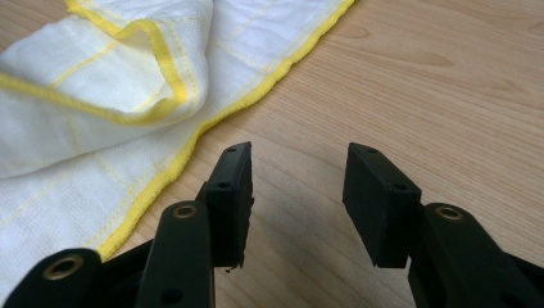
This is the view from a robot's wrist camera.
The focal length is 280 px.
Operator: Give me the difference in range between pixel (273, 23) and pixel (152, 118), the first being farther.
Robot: About 5.2 cm
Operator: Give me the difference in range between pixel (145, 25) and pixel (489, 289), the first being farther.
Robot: About 7.9 cm
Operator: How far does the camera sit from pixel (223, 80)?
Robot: About 15.7 cm
